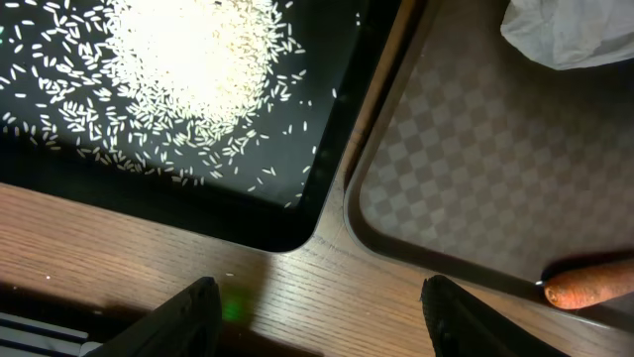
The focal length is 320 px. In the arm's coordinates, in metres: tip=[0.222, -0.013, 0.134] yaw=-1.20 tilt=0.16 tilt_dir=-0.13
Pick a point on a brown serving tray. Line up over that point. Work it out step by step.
Brown serving tray: pixel (489, 194)
Where the gripper would land: (303, 163)
Offset right in the picture ≈ 0.144 m
Offset up in the picture ≈ -0.025 m
Picture right, in the arm's axes = (cos(yaw), sin(yaw)) = (cos(-1.20), sin(-1.20)) = (0.362, -0.932)
Picture up, in the arm's axes = (-sin(yaw), cos(yaw)) = (0.932, 0.362)
Move = offset right * picture right + offset up * picture up = 0.144 * (0.362, -0.932) + (-0.025) * (0.932, 0.362) = (0.029, -0.143) m
New position = tip + move = (0.222, -0.013) + (0.029, -0.143) = (0.251, -0.156) m
Length of the move = sqrt(0.029^2 + (-0.143)^2) = 0.146 m
Lined up to begin with (within 0.02 m)? 0.146 >= 0.02, so no
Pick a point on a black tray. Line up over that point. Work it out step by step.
Black tray: pixel (230, 213)
Where the gripper would land: (303, 163)
Offset right in the picture ≈ -0.052 m
Offset up in the picture ≈ -0.035 m
Picture right, in the arm's axes = (cos(yaw), sin(yaw)) = (cos(-1.20), sin(-1.20)) = (0.362, -0.932)
Picture up, in the arm's axes = (-sin(yaw), cos(yaw)) = (0.932, 0.362)
Move = offset right * picture right + offset up * picture up = -0.052 * (0.362, -0.932) + (-0.035) * (0.932, 0.362) = (-0.051, 0.036) m
New position = tip + move = (0.222, -0.013) + (-0.051, 0.036) = (0.171, 0.023) m
Length of the move = sqrt((-0.051)^2 + 0.036^2) = 0.062 m
Lined up to begin with (within 0.02 m)? 0.062 >= 0.02, so no
